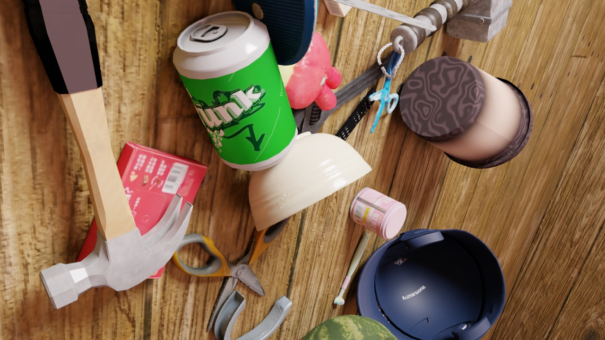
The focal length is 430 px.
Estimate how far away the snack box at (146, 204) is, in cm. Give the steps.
Edges: (130, 141), (80, 261)
Physical span parallel to the image plane ≈ 12.9 cm
Span in the image = √((130 - 80)² + (261 - 141)²) = 130 px
Depth = focal length · physical span / span in the image = 430 · 12.9 / 130 = 42.7 cm
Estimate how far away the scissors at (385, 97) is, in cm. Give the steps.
Edges: (393, 51), (371, 132)
Physical span parallel to the image plane ≈ 12.7 cm
Span in the image = √((393 - 371)² + (132 - 51)²) = 84 px
Depth = focal length · physical span / span in the image = 430 · 12.7 / 84 = 65.0 cm
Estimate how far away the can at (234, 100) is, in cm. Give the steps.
Edges: (206, 17), (276, 164)
Physical span parallel to the image plane ≈ 15.7 cm
Span in the image = √((276 - 206)² + (164 - 17)²) = 163 px
Depth = focal length · physical span / span in the image = 430 · 15.7 / 163 = 41.4 cm
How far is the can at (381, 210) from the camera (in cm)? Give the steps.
Edges: (353, 199), (402, 226)
Physical span parallel to the image plane ≈ 9.7 cm
Span in the image = √((402 - 353)² + (226 - 199)²) = 56 px
Depth = focal length · physical span / span in the image = 430 · 9.7 / 56 = 74.5 cm
